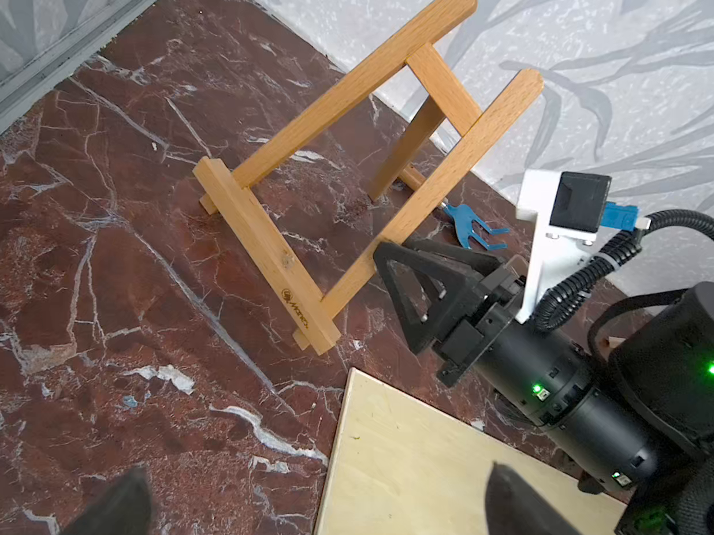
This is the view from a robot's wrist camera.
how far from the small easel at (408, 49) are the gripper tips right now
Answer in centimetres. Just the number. 27.1
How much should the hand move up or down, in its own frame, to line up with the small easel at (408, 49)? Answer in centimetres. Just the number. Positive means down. -9.3
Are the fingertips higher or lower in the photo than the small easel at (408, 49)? lower
